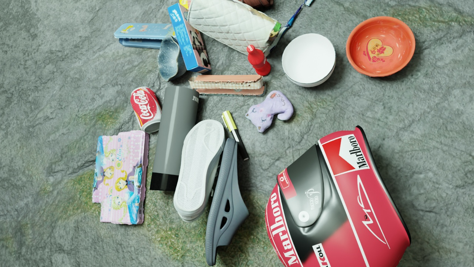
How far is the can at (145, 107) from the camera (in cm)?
84.9
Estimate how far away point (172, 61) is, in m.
0.817
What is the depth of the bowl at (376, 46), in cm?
70.6
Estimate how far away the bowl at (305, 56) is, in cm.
73.8
